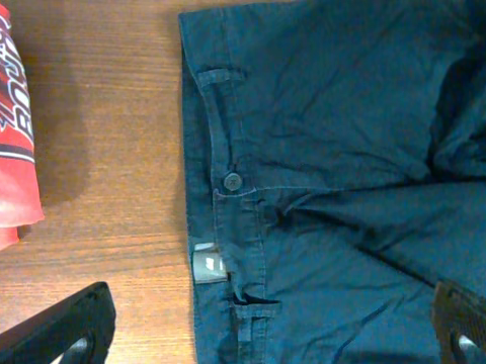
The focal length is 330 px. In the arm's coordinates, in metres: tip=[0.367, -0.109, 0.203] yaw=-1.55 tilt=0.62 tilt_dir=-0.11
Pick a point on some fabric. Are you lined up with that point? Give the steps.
Fabric: pixel (386, 180)
Where the gripper would land if it went straight down: (253, 256)
Offset right in the picture ≈ 0.129 m
Offset up in the picture ≈ 0.072 m
Picture right, in the arm's axes = (cos(yaw), sin(yaw)) = (cos(-1.55), sin(-1.55)) = (0.021, -1.000)
Picture up, in the arm's axes = (-sin(yaw), cos(yaw)) = (1.000, 0.021)
Move = offset right × picture right + offset up × picture up = 0.129 × (0.021, -1.000) + 0.072 × (1.000, 0.021) = (0.075, -0.127) m
Target = tip + move = (0.367, -0.109) + (0.075, -0.127) = (0.442, -0.236) m
Length of the move = √(0.075² + (-0.127)²) = 0.147 m
Lined up (within 0.02 m)? 0.147 ≥ 0.02, so no
